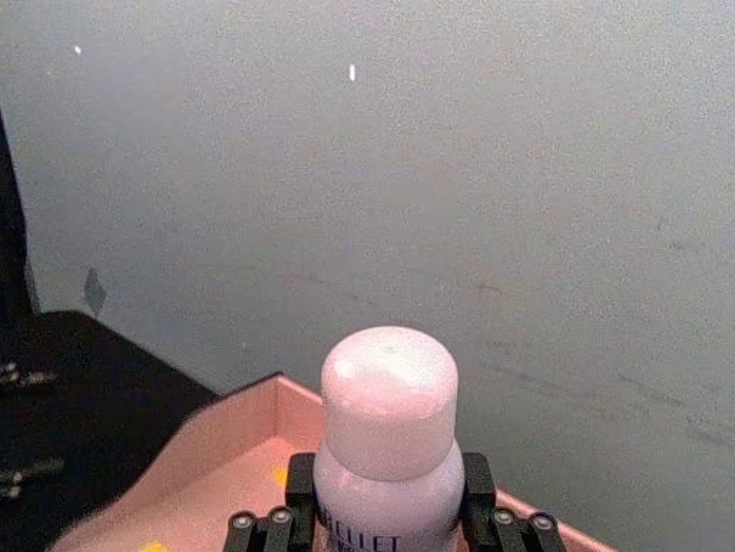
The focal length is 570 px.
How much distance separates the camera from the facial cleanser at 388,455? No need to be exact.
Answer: 13 cm
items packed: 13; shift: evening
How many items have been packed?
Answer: 13 items
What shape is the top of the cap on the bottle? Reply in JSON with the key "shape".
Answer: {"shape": "rounded dome"}
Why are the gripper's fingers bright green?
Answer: They aren't green; they're black.
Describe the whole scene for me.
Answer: A black gripper is holding a pale bottle with dark lettering at the bottom of the view. Behind it is a pink tray with some yellow spots in it, next to a dark area on the left. A plain grey surface with a few scuffs fills most of the background.
